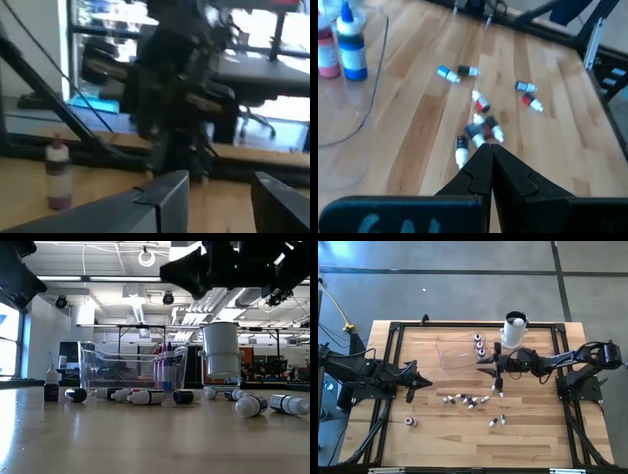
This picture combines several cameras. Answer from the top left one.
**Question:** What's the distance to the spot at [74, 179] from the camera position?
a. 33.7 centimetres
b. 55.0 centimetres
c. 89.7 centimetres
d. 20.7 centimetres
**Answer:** b

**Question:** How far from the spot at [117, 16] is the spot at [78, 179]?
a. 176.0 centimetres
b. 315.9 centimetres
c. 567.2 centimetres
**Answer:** b

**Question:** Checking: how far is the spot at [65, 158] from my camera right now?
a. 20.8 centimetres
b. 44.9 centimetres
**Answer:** b

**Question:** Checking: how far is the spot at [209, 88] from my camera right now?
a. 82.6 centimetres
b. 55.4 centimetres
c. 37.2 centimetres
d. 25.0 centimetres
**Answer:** c

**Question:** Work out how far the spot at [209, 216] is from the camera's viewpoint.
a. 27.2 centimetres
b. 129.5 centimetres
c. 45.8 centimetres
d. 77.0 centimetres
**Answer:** c

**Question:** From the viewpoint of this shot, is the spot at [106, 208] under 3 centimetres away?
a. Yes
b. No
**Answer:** b

